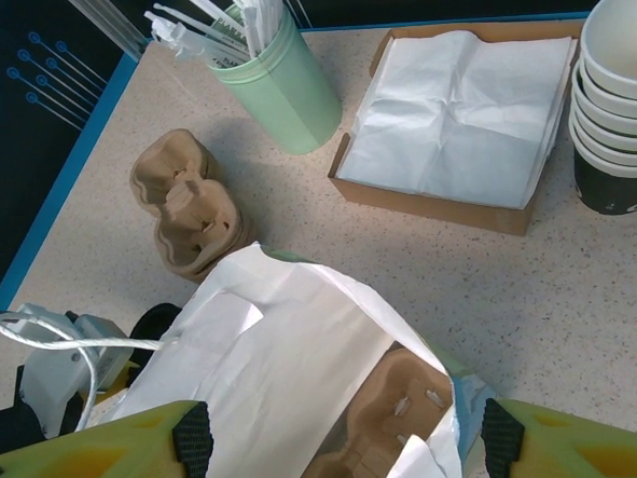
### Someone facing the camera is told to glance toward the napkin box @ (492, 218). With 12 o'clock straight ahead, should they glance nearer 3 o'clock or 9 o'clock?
9 o'clock

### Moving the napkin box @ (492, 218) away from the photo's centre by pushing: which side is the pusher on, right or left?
left

